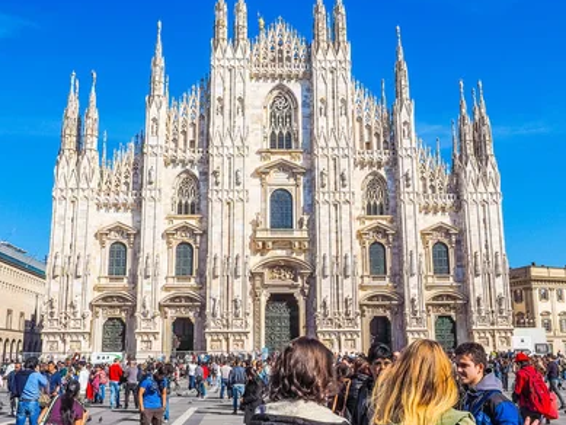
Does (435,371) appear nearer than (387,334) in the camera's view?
Yes

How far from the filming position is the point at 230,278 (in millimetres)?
40046

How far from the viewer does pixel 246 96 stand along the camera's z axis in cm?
4305

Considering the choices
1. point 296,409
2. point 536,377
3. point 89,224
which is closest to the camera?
point 296,409

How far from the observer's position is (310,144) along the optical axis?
42.8 meters

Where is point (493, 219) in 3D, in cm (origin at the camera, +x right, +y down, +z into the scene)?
(1291, 39, 4178)

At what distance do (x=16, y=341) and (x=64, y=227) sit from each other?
121 feet

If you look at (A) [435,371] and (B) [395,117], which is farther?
(B) [395,117]

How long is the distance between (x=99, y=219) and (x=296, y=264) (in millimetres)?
12115

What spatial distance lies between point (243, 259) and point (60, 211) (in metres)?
11.2

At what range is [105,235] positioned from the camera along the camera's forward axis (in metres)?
41.1

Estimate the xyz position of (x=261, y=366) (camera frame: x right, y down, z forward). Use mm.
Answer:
(-659, 4643, 20767)

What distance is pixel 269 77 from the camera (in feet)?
143

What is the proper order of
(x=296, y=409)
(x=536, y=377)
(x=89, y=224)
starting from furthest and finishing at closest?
(x=89, y=224) → (x=536, y=377) → (x=296, y=409)

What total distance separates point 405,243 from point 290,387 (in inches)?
1533

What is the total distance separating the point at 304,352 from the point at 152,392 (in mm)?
8724

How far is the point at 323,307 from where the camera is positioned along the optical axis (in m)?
40.2

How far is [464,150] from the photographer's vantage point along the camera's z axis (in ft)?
142

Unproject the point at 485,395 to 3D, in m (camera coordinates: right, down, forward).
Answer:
(1.32, 1.19, 4.46)

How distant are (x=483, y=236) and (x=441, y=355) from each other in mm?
40159

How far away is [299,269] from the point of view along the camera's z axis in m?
41.3

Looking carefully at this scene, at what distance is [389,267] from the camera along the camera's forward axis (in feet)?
137

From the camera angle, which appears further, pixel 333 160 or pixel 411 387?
pixel 333 160
